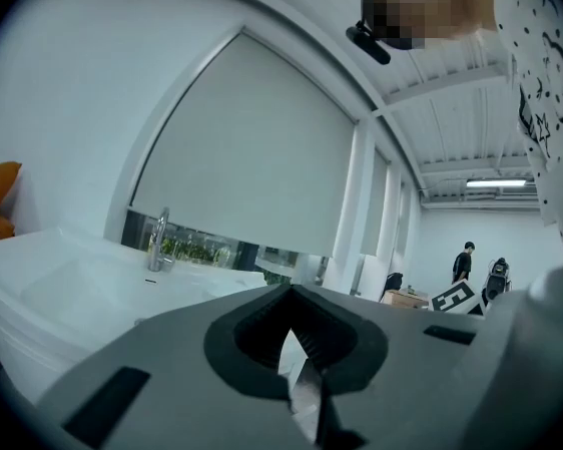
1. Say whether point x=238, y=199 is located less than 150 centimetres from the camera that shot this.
Yes.
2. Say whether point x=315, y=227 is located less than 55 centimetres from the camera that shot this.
No.
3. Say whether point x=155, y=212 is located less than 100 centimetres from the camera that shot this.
Yes.
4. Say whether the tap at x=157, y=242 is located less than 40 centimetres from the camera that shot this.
No.
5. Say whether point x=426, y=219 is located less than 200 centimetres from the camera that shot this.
No.
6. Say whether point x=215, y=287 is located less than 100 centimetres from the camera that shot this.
Yes.
